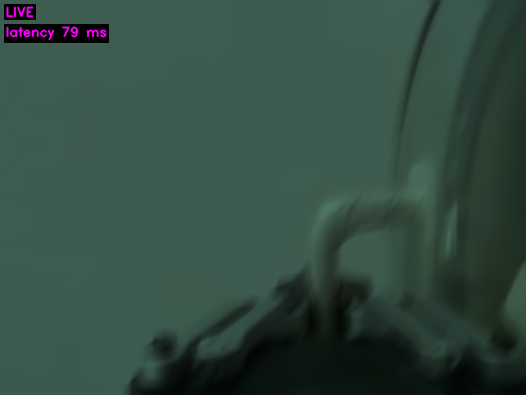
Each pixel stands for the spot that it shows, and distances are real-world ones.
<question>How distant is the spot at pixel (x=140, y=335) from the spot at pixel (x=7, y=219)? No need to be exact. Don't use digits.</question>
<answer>Seventeen centimetres</answer>
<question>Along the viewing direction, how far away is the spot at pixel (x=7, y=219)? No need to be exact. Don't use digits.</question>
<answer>Fifty-one centimetres</answer>
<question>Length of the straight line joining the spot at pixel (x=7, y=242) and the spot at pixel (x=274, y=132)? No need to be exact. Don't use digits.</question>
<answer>Twenty-eight centimetres</answer>
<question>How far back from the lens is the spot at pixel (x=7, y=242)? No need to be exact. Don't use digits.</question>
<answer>Fifty-one centimetres</answer>
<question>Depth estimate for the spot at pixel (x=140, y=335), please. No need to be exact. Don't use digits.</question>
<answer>Fifty-one centimetres</answer>
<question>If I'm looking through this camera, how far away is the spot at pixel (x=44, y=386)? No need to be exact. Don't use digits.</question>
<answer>Fifty centimetres</answer>
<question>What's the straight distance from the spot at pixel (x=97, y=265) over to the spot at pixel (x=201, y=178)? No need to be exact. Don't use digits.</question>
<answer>Thirteen centimetres</answer>
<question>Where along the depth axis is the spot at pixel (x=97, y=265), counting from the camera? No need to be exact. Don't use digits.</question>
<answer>Fifty-one centimetres</answer>
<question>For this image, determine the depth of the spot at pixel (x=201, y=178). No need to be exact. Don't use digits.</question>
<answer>Fifty-three centimetres</answer>
